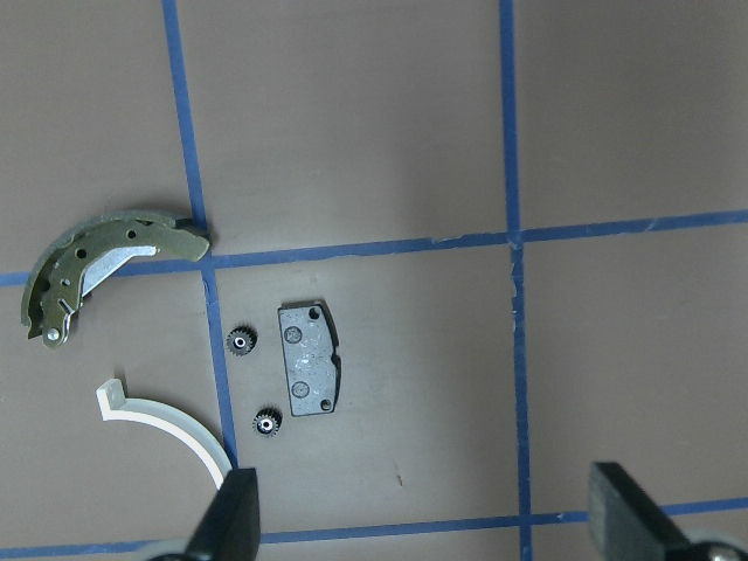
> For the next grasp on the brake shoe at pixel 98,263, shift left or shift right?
Left for the brake shoe at pixel 98,263.
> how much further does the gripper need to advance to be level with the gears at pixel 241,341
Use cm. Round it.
26 cm more.
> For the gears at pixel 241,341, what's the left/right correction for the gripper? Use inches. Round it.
It comes to 5 in to the left.
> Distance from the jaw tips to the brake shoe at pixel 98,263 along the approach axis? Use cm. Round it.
It's 25 cm.
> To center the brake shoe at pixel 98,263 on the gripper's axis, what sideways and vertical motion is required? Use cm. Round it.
You'd move 22 cm to the left and 4 cm up.
